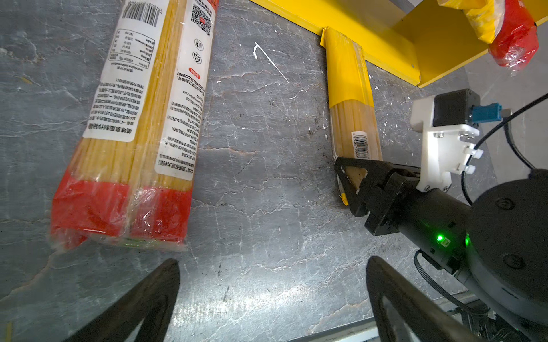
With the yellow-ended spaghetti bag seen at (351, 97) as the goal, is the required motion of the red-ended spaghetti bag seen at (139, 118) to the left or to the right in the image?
Right
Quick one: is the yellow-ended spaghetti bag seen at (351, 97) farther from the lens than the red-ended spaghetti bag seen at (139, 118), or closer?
Farther
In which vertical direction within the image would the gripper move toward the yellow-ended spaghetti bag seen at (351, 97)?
Up
